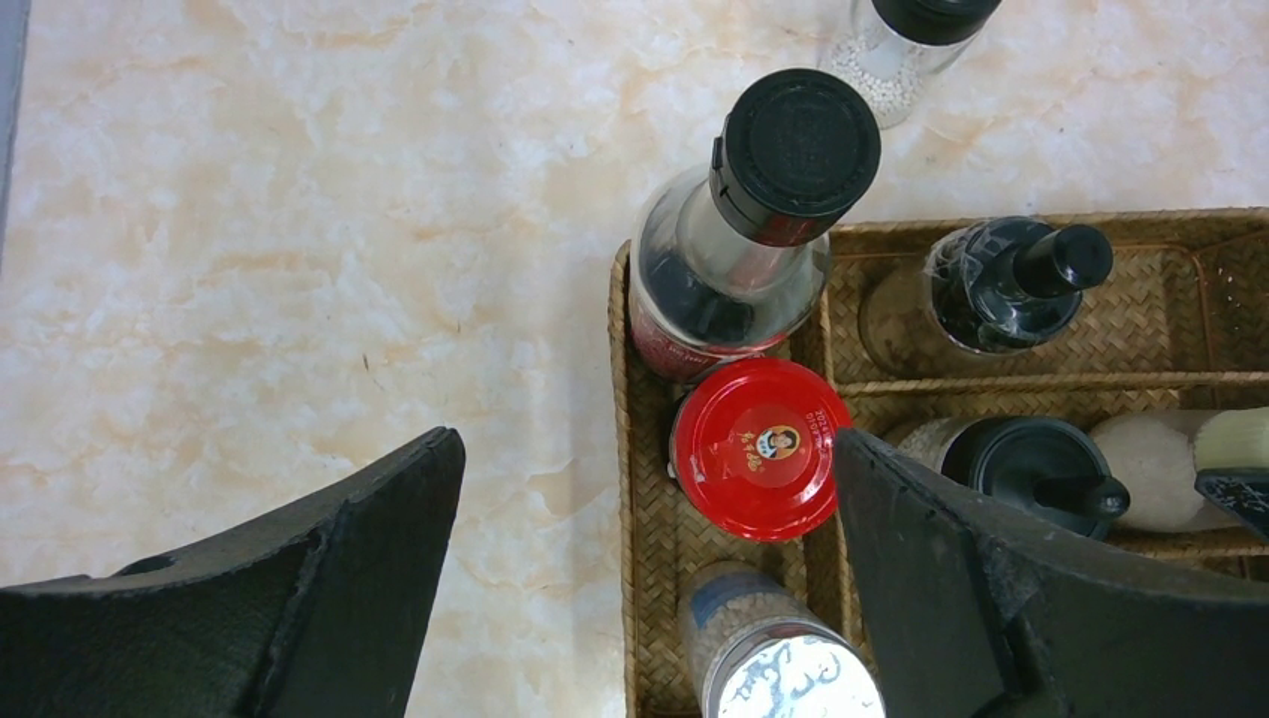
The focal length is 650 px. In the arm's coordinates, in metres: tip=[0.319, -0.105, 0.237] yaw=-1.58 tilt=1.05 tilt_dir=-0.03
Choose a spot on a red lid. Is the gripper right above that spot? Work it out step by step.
Red lid: at (763, 415)
Where the gripper would land: (631, 459)
Offset right in the image ≈ 0.047 m
Offset up in the image ≈ 0.014 m
Image right, in the arm's axes = (cos(yaw), sin(yaw)) = (cos(-1.58), sin(-1.58)) = (-0.009, -1.000)
Image up, in the arm's axes = (-sin(yaw), cos(yaw)) = (1.000, -0.009)
Move = offset right × image right + offset up × image up = 0.047 × (-0.009, -1.000) + 0.014 × (1.000, -0.009) = (0.014, -0.047) m
Goal = tip + move = (0.319, -0.105) + (0.014, -0.047) = (0.333, -0.152) m
Length of the move = √(0.014² + (-0.047)²) = 0.049 m
Lined up (within 0.02 m)? 0.049 ≥ 0.02, so no
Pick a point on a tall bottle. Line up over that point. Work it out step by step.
Tall bottle: at (729, 253)
Where the gripper would land: (631, 459)
Offset right in the image ≈ 0.021 m
Offset up in the image ≈ 0.046 m
Image right, in the arm's axes = (cos(yaw), sin(yaw)) = (cos(-1.58), sin(-1.58)) = (-0.009, -1.000)
Image up, in the arm's axes = (-sin(yaw), cos(yaw)) = (1.000, -0.009)
Move = offset right × image right + offset up × image up = 0.021 × (-0.009, -1.000) + 0.046 × (1.000, -0.009) = (0.046, -0.021) m
Goal = tip + move = (0.319, -0.105) + (0.046, -0.021) = (0.365, -0.126) m
Length of the move = √(0.046² + (-0.021)²) = 0.051 m
Already lined up (within 0.02 m)? 0.051 ≥ 0.02, so no
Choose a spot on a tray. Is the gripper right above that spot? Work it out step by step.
Tray: at (1164, 343)
Where the gripper would land: (631, 459)
Offset right in the image ≈ 0.320 m
Offset up in the image ≈ 0.072 m
Image right, in the arm's axes = (cos(yaw), sin(yaw)) = (cos(-1.58), sin(-1.58)) = (-0.009, -1.000)
Image up, in the arm's axes = (-sin(yaw), cos(yaw)) = (1.000, -0.009)
Move = offset right × image right + offset up × image up = 0.320 × (-0.009, -1.000) + 0.072 × (1.000, -0.009) = (0.069, -0.321) m
Goal = tip + move = (0.319, -0.105) + (0.069, -0.321) = (0.388, -0.426) m
Length of the move = √(0.069² + (-0.321)²) = 0.328 m
Lined up (within 0.02 m)? 0.328 ≥ 0.02, so no
